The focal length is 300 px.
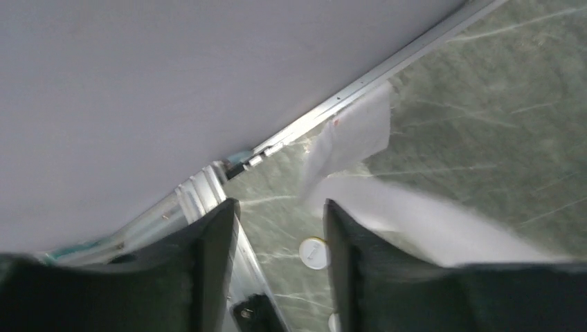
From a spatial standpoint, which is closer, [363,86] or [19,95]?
[19,95]

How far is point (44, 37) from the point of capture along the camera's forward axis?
11.8cm

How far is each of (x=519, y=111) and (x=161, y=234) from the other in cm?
52.1

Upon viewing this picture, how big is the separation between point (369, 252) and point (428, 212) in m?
0.268

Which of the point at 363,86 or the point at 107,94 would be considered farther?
the point at 363,86

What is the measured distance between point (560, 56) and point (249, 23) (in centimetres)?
27.4

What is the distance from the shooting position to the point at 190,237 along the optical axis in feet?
0.313

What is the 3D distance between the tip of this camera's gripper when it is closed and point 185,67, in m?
0.103

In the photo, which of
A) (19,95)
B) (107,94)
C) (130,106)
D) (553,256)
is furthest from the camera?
(553,256)

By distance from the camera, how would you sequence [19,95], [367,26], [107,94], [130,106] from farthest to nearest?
[367,26], [130,106], [107,94], [19,95]

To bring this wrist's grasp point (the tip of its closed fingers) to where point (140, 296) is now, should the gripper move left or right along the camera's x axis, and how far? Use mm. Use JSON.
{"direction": "left", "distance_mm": 26}

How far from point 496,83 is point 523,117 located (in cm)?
4.0

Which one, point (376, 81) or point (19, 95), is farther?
point (376, 81)

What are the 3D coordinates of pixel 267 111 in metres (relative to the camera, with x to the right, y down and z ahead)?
(-0.026, -0.059, 0.309)

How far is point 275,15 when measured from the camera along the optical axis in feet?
0.580

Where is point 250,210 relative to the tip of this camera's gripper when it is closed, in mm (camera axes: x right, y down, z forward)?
(-54, 43, 275)

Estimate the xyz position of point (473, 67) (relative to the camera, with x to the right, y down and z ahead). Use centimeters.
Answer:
(17.6, -9.8, 28.8)

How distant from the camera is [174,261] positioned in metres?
0.081

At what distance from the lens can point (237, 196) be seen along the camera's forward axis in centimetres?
43.3

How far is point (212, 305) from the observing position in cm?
11.8

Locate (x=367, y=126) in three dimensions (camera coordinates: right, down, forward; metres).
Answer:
(0.086, -0.047, 0.340)

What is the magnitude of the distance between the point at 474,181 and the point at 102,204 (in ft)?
1.350

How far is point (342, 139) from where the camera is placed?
0.355 metres

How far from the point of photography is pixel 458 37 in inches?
11.47

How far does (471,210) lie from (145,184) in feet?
1.208

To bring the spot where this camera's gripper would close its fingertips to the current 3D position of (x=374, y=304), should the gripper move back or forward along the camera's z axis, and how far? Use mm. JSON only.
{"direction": "back", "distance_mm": 74}

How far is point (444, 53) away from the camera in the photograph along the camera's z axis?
29.8 cm
